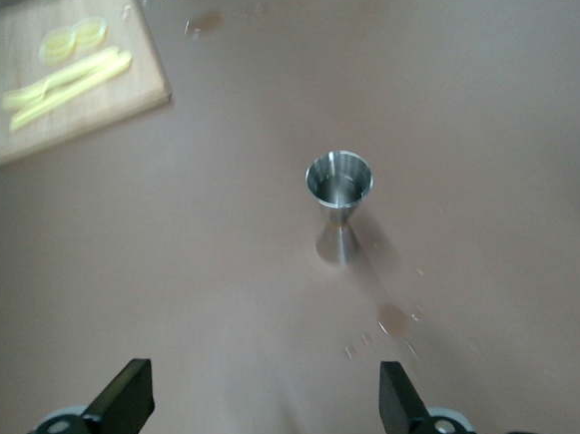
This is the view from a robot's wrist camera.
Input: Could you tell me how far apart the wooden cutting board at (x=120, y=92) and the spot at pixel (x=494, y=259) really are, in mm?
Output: approximately 484 millimetres
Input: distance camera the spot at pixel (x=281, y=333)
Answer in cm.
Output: approximately 33.7 centimetres
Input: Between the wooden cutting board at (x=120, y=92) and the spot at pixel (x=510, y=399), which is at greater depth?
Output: the wooden cutting board at (x=120, y=92)
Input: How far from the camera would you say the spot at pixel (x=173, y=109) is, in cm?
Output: approximately 50.4 centimetres
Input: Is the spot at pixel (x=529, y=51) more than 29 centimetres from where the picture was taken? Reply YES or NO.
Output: YES
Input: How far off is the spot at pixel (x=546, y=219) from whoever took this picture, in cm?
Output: approximately 36.4 centimetres
